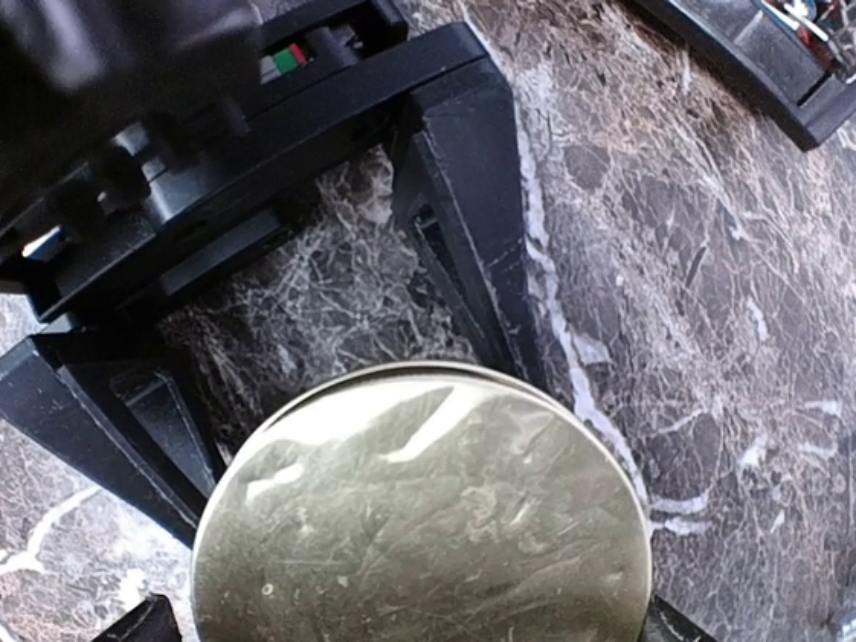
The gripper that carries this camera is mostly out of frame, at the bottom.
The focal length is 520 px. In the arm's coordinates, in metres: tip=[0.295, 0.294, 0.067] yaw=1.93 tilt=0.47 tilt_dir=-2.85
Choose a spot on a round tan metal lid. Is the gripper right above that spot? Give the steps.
Round tan metal lid: at (423, 545)
Spot straight below the gripper: (399, 632)
Gap right in the image ~ 0.004 m
Gap up in the image ~ 0.024 m
Image right, in the arm's axes = (cos(yaw), sin(yaw)) = (cos(1.93), sin(1.93)) = (-0.352, 0.936)
Image up, in the arm's axes = (-sin(yaw), cos(yaw)) = (-0.936, -0.352)
Move = gap right * image right + gap up * image up = 0.004 * (-0.352, 0.936) + 0.024 * (-0.936, -0.352) = (-0.024, -0.005) m
New position = tip + move = (0.295, 0.294) + (-0.024, -0.005) = (0.271, 0.289) m
Length of the move = sqrt((-0.024)**2 + (-0.005)**2) = 0.025 m
Lined up (within 0.02 m)? 0.025 >= 0.02, so no
